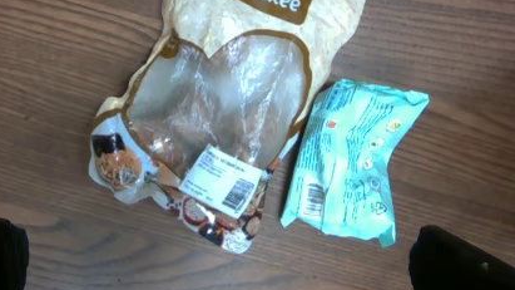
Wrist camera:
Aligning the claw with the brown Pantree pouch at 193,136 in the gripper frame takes 14 mm left and 72 mm down.
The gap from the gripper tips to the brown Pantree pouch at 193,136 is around 182 mm.
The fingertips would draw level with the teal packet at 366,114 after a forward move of 182 mm.
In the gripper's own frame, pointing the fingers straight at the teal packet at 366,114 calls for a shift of 106 mm right and 64 mm down.
